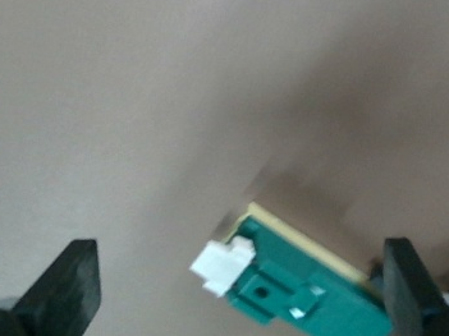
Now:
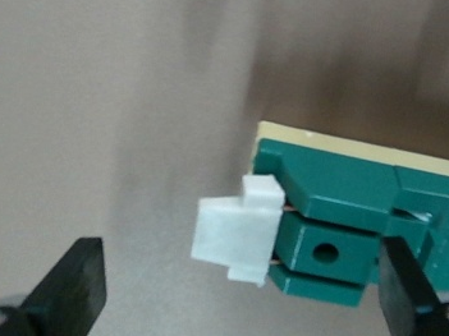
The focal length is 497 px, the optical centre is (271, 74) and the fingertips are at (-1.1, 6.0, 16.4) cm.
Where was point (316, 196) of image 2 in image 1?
[269, 260]
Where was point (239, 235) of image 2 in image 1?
[221, 267]
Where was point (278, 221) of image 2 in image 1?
[244, 267]
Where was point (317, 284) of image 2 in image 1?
[249, 307]
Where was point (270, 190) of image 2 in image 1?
[247, 250]
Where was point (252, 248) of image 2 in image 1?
[225, 276]
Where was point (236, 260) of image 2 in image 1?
[213, 278]
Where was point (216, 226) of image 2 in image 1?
[211, 258]
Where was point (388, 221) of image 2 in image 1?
[300, 287]
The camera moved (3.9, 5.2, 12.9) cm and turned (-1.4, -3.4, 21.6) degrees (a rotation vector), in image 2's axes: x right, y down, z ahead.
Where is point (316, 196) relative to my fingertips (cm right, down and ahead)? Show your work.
Same point in image 1: (269, 260)
Lens distortion: small
Without the rotation = (269, 260) rotated by (1.4, 3.4, -21.6) degrees = (364, 230)
Parallax in x = 364 − 316 = 48 px
Pixels from centre = 364 − 271 = 93 px
Depth = (focal length × move right − pixels from centre × move ahead) / parallax = (497 × 3.9 − 93 × 12.9) / 48 = (1938.3 − 1199.7) / 48 = 738.6 / 48 = 15.4 cm
Right of the camera = (x − centre x) × depth / focal length = (316 − 271) × 15.4 / 497 = 1.4 cm
Down from the camera = (y − centre y) × depth / focal length = (196 − 74) × 15.4 / 497 = 3.8 cm
From the fingertips = (right, down, depth) − fingertips = (1.4, 3.8, 15.4) − (-1.1, 6.0, 16.4) = (2.5, -2.2, -1.0) cm
Would the fingertips close on that exact spot? no
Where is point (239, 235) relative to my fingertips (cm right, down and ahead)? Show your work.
Same point in image 1: (221, 267)
Lens distortion: small
Without the rotation = (221, 267) rotated by (1.4, 3.4, -21.6) degrees = (322, 253)
Parallax in x = 322 − 239 = 83 px
Pixels from centre = 322 − 271 = 51 px
Depth = (focal length × move right − pixels from centre × move ahead) / parallax = (497 × 3.9 − 51 × 12.9) / 83 = (1938.3 − 657.9) / 83 = 1280.4 / 83 = 15.4 cm
Right of the camera = (x − centre x) × depth / focal length = (239 − 271) × 15.4 / 497 = -1.0 cm
Down from the camera = (y − centre y) × depth / focal length = (235 − 74) × 15.4 / 497 = 5.0 cm
From the fingertips = (right, down, depth) − fingertips = (-1.0, 5.0, 15.4) − (-1.1, 6.0, 16.4) = (0.1, -1.0, -1.0) cm
Would the fingertips close on that exact spot? maybe
